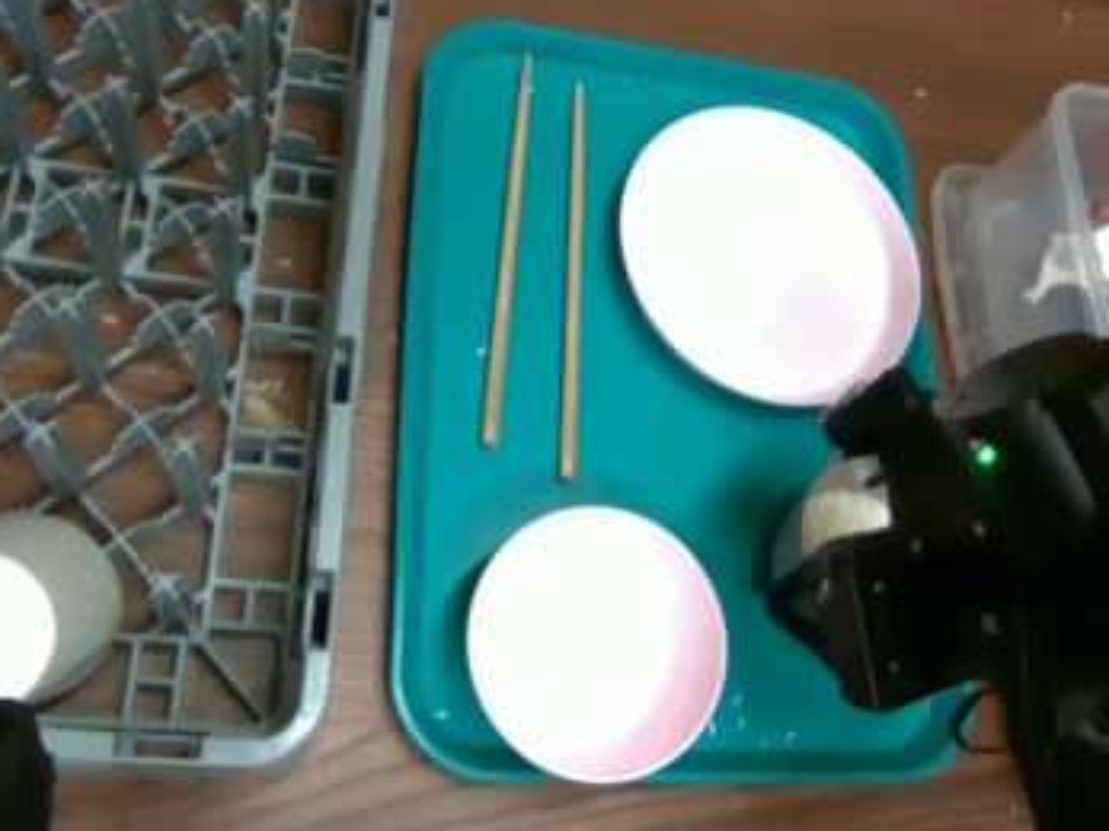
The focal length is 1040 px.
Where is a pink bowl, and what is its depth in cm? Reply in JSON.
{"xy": [592, 612], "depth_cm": 48.3}
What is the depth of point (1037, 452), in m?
0.331
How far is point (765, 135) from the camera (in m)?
0.614
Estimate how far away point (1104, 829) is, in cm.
8.6
